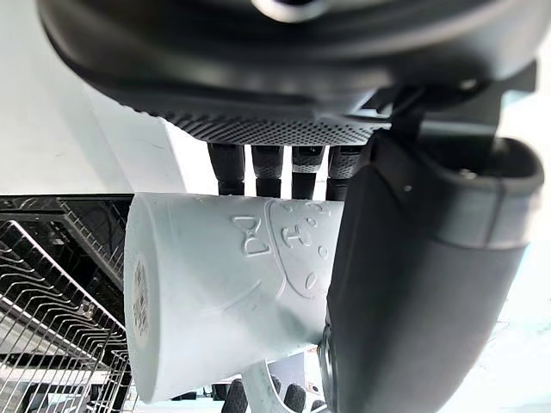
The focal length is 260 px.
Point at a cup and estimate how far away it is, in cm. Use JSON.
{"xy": [228, 273], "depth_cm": 7.7}
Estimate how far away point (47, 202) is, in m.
0.241
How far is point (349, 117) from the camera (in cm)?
6.4
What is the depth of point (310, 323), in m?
0.090
